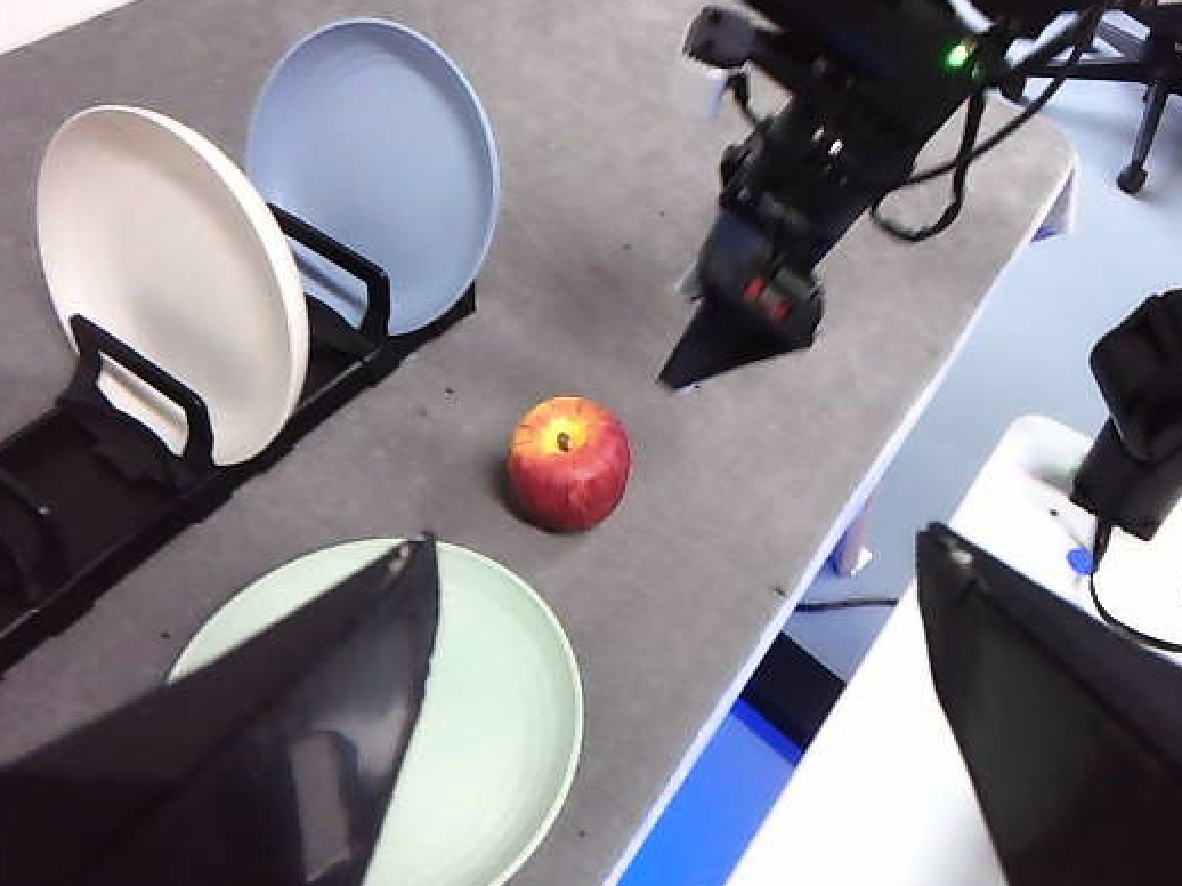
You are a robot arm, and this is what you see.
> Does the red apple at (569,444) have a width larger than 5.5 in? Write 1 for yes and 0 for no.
0
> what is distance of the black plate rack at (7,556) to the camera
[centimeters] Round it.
53
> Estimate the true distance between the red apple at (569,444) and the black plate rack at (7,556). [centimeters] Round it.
29
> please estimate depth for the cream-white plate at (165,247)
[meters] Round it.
0.58
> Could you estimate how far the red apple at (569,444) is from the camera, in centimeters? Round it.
58
